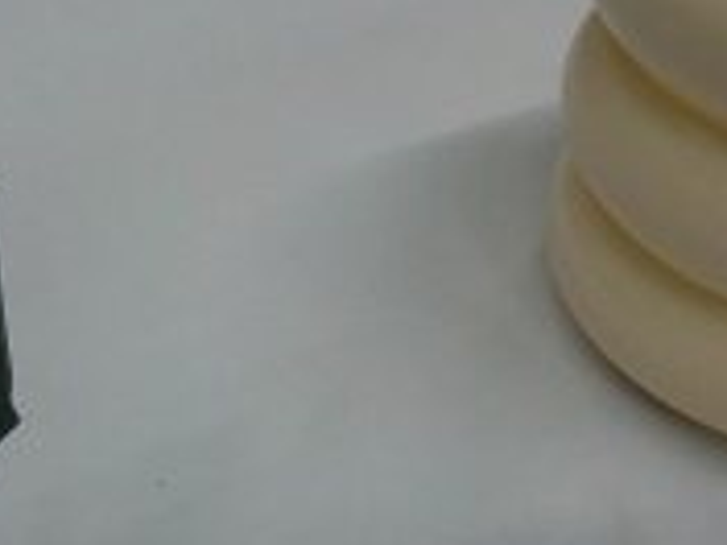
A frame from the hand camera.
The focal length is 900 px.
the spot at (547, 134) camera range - 24.9cm
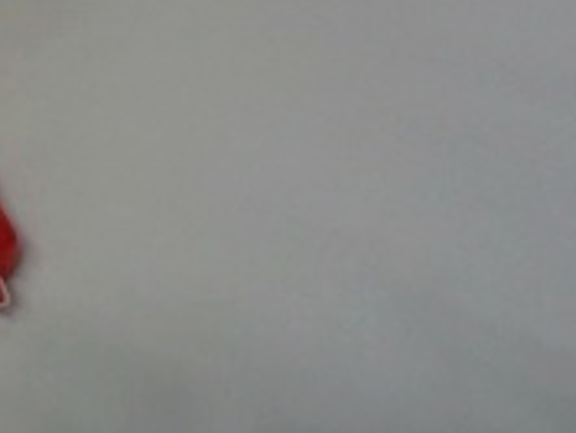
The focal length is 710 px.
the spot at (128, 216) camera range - 19.6cm
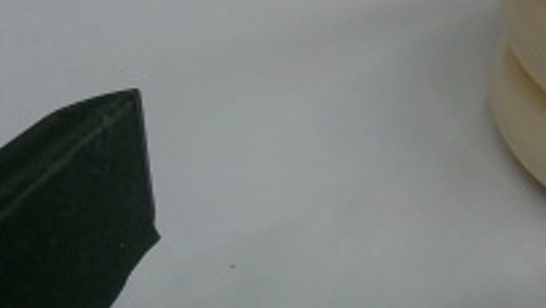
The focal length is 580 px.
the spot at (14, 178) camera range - 7.1cm
